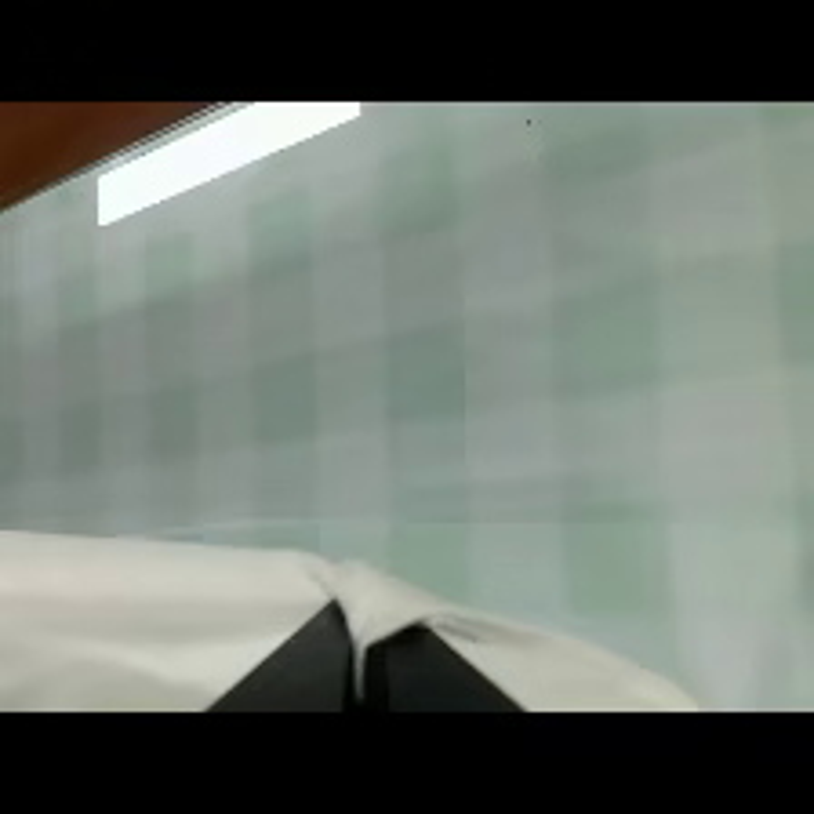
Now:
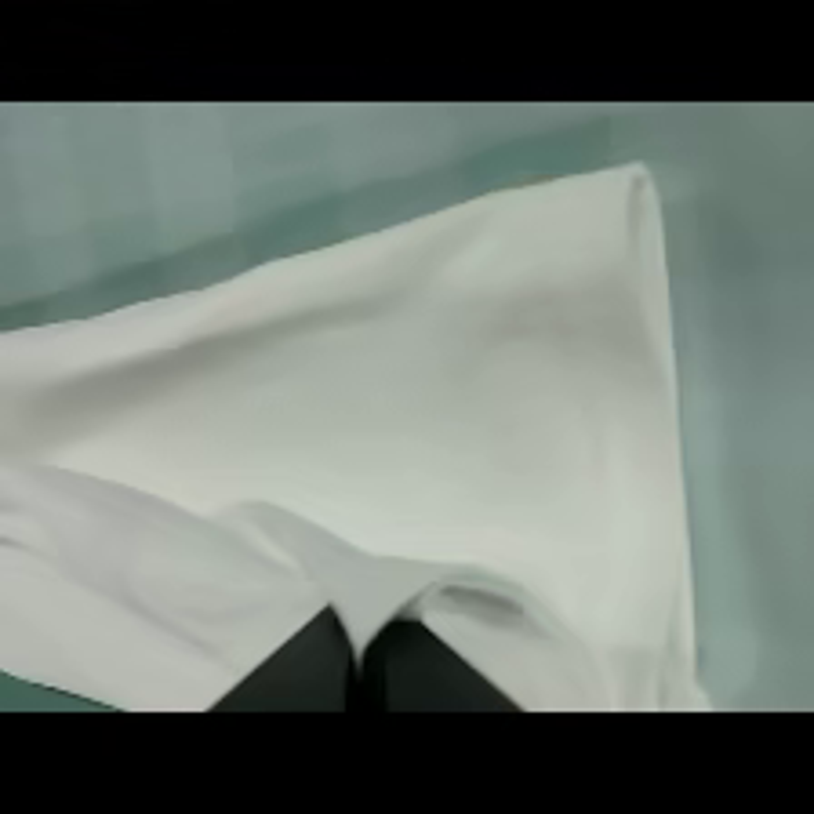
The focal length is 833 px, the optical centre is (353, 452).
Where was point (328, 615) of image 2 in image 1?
on the gripper
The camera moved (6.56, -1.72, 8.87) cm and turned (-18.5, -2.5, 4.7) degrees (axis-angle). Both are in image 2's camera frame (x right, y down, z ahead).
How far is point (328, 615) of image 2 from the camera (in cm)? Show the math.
In image 1: it moves with the camera, so can't triangulate
Depth ~ 17.7 cm
